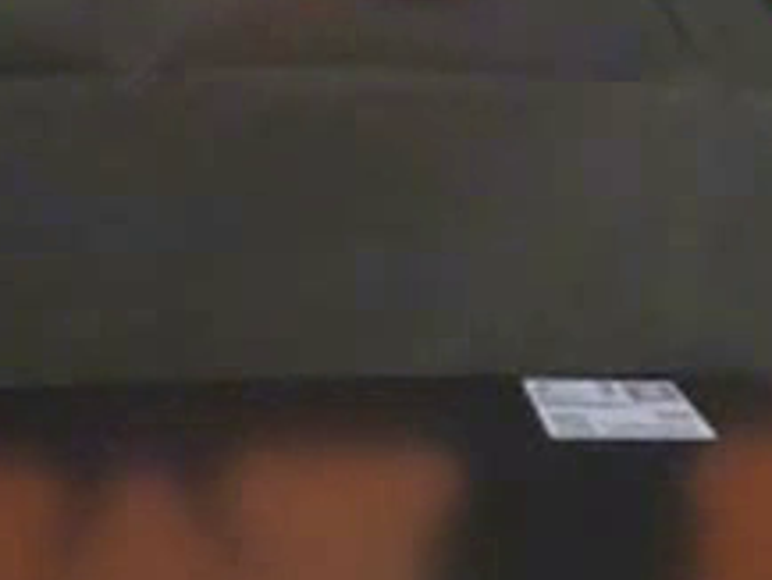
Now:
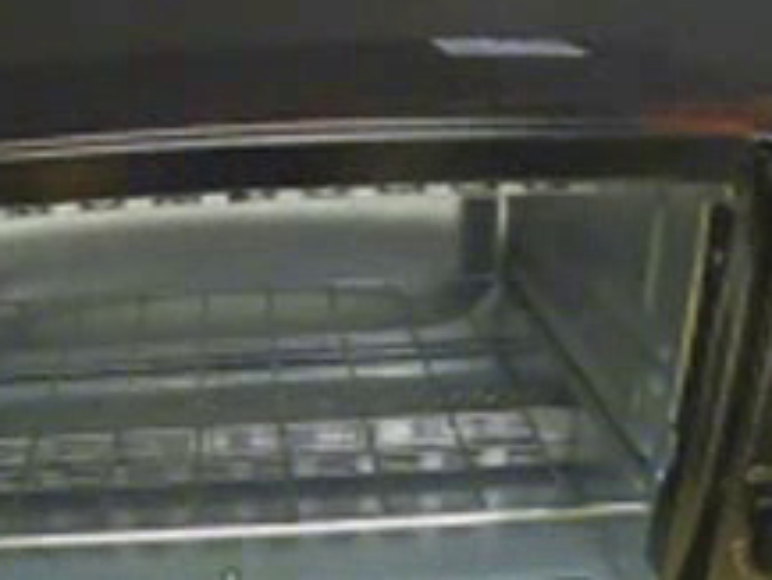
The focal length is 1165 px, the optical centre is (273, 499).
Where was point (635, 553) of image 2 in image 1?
out of view
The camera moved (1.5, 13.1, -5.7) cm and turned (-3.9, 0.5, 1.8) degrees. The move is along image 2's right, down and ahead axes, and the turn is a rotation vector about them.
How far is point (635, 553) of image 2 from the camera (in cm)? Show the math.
In image 1: out of view, so can't triangulate
Depth by eye ≈ 34.3 cm
